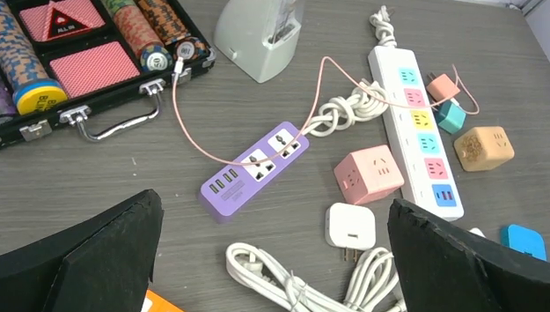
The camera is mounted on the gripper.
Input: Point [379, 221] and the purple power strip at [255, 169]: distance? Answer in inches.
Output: ~7.5 in
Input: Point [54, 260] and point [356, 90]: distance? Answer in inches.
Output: ~20.1 in
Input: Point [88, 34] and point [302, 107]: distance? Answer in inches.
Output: ~12.1 in
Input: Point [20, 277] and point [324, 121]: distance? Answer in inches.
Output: ~19.3 in
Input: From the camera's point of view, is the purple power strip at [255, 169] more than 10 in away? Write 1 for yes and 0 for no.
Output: 1
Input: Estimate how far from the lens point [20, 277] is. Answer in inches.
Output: 2.7 in or so.
